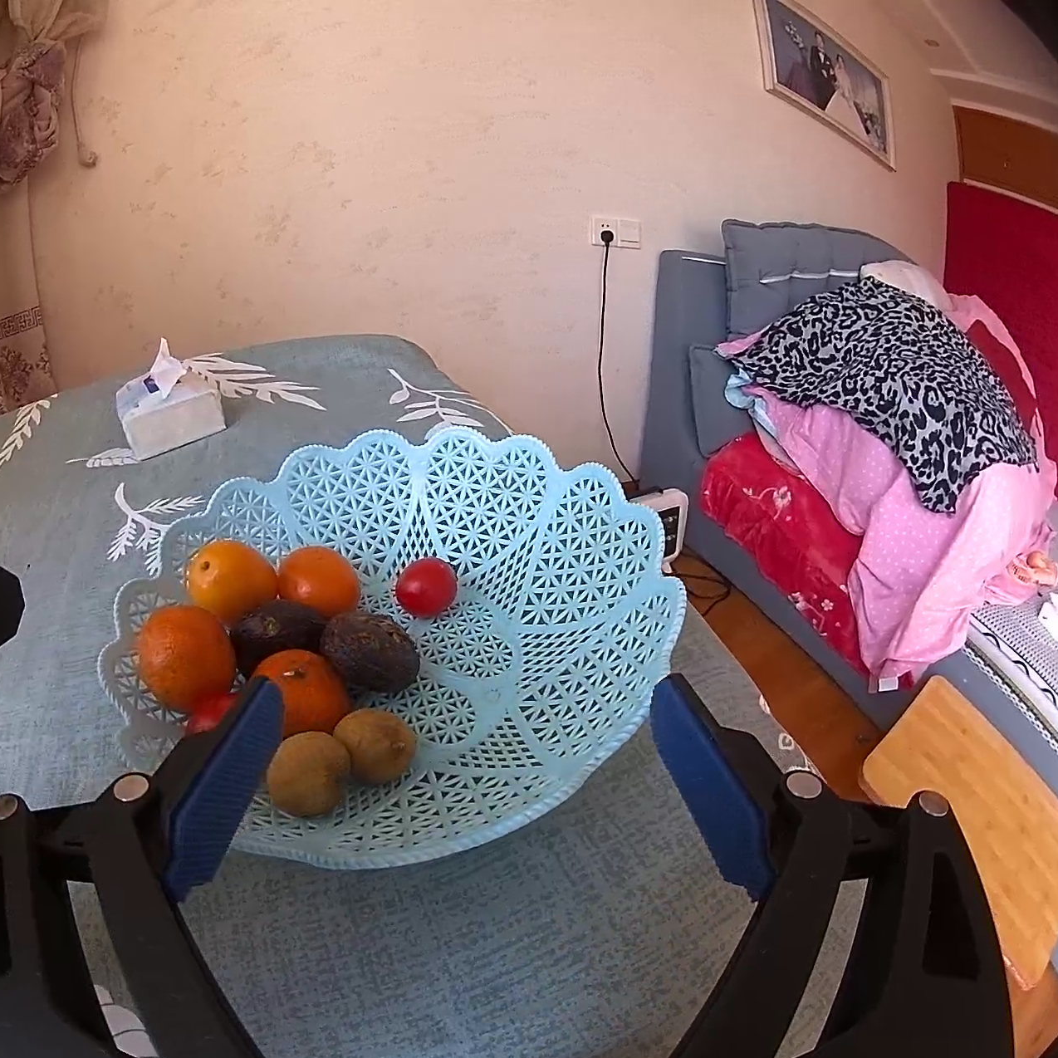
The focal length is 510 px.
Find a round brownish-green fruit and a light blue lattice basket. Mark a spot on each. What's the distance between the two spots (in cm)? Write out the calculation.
Round brownish-green fruit: pixel (369, 650), depth ≈ 17.4 cm
Light blue lattice basket: pixel (544, 665), depth ≈ 19.9 cm
Difference across the image ≈ 6.6 cm
Depth difference = 19.9 − 17.4 = 2.5 cm
Straight-line distance = √(difference across the image² + depth difference²) = √(6.6² + 2.5²) = 7.1 cm
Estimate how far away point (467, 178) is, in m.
1.040
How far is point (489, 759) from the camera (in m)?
0.168
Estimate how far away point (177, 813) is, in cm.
6.3
